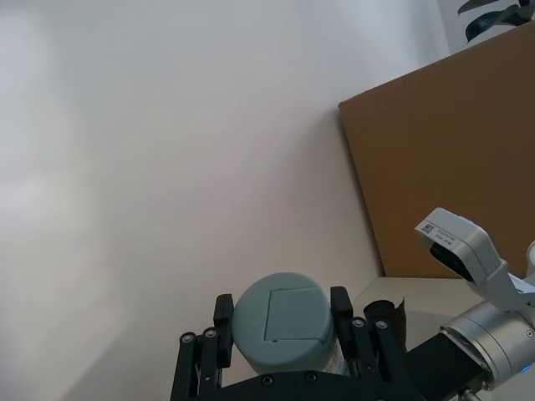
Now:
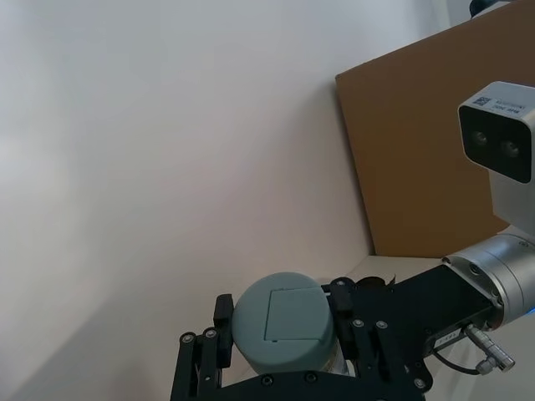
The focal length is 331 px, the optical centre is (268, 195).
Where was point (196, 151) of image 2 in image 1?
[208, 182]
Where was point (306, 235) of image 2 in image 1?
[315, 258]
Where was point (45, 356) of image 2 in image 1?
[69, 383]
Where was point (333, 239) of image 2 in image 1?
[342, 261]
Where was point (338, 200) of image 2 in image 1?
[345, 223]
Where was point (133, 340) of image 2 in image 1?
[151, 366]
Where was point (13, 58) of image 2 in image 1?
[44, 106]
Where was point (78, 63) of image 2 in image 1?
[101, 106]
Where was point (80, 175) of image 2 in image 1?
[102, 209]
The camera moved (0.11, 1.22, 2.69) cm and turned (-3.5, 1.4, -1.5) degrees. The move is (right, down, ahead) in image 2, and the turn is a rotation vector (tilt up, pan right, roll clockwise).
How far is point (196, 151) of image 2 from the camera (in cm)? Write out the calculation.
In image 1: (208, 182)
Lens distortion: small
With the camera's turn undone = (208, 182) rotated by (3.5, -1.4, 1.5) degrees = (200, 160)
Parallax in y = 160 - 151 = 9 px, too small to triangulate
Depth: about 57.2 cm
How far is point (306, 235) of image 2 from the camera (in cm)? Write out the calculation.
In image 1: (315, 258)
Lens distortion: small
With the camera's turn undone = (315, 258) rotated by (3.5, -1.4, 1.5) degrees = (305, 238)
Parallax in y = 238 - 235 = 3 px, too small to triangulate
Depth: about 75.7 cm
